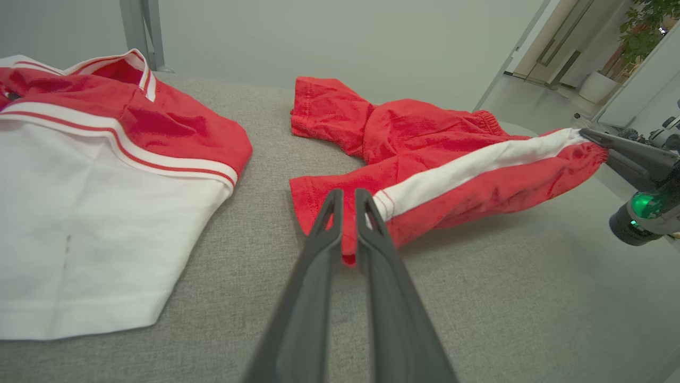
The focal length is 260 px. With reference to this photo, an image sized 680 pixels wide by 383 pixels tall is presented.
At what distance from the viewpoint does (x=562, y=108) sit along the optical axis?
2.709 meters

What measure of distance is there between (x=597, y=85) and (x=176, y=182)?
14.892 feet

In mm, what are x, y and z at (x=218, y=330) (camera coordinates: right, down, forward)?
(-67, 79, 140)

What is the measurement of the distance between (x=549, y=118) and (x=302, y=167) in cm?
288.2

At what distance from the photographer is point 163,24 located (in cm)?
50.3

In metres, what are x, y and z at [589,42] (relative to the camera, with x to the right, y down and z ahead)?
(2.854, -1.640, 2.808)

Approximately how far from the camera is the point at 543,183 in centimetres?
21.0

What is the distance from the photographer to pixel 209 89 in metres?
0.318

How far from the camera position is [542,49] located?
9.140 ft

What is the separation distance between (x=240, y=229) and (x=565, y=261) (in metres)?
0.326

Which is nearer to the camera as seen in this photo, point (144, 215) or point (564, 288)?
point (144, 215)

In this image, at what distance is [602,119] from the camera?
2387 millimetres

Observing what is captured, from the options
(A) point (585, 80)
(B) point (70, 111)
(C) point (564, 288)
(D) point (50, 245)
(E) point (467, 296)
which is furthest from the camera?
(A) point (585, 80)

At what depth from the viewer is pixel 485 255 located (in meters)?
0.236

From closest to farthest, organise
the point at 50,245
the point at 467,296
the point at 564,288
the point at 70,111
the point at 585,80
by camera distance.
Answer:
the point at 50,245 < the point at 70,111 < the point at 467,296 < the point at 564,288 < the point at 585,80

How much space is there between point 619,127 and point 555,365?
11.430ft

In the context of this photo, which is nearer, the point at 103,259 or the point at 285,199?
the point at 103,259

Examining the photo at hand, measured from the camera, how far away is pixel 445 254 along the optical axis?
222mm

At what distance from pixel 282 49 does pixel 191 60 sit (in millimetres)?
201

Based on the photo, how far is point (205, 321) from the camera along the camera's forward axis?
0.462 feet

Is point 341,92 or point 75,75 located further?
point 341,92

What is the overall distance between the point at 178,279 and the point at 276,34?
0.577 meters

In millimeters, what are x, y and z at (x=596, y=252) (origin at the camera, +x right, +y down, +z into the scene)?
(313, 83, 304)
